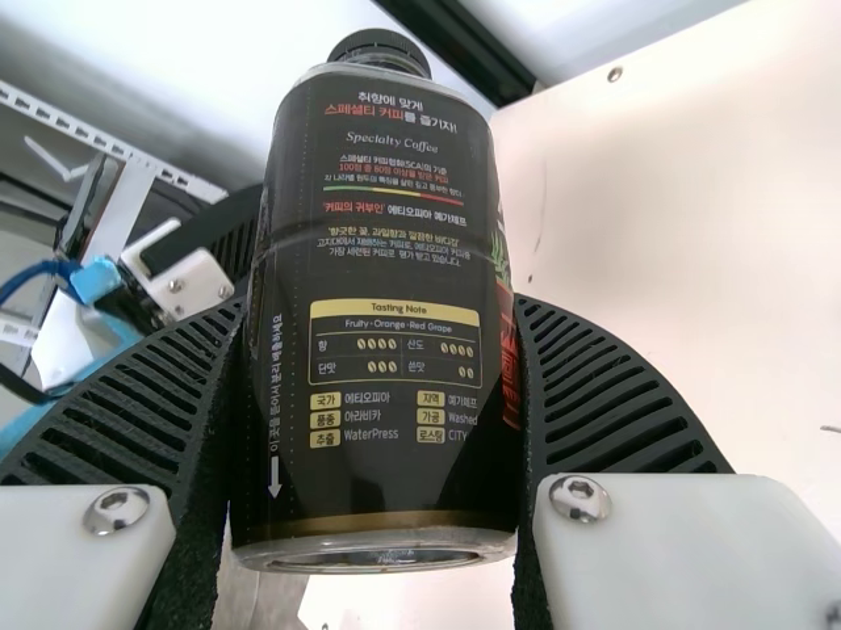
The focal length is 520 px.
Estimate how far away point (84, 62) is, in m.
0.92
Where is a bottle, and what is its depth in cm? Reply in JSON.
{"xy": [377, 465], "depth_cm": 8.3}
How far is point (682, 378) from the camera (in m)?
0.33
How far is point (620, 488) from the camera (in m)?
0.07
